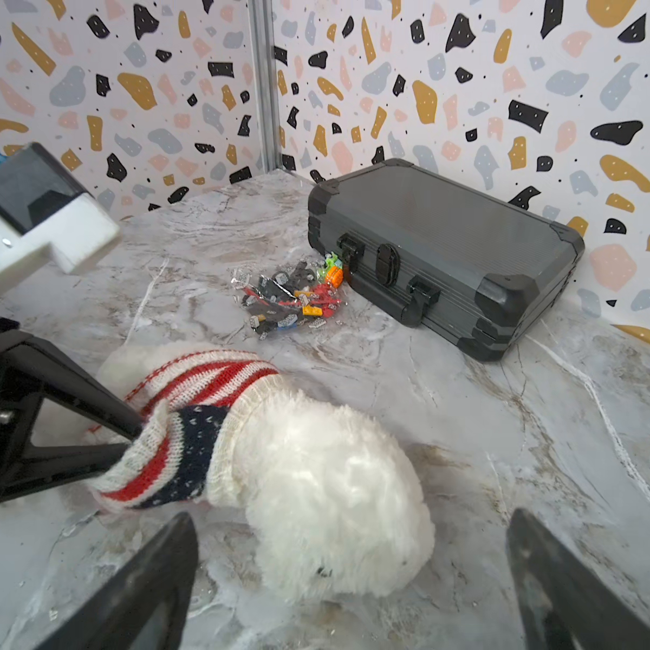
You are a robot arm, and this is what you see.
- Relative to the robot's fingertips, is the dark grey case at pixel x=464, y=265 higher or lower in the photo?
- higher
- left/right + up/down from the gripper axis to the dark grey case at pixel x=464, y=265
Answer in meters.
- 0.126 m right / 0.042 m down
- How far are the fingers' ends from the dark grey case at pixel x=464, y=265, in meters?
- 0.345 m
